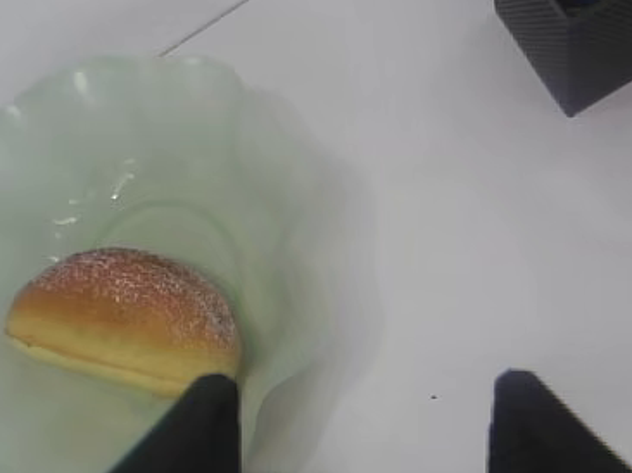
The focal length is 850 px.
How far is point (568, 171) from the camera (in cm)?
40.8
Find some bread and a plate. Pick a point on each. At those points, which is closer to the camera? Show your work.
Bread: at (128, 316), depth ≈ 37.7 cm
Plate: at (147, 152), depth ≈ 44.8 cm
Depths: 37.7 < 44.8
Answer: bread
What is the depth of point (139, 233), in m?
0.45
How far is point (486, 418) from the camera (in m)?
0.39
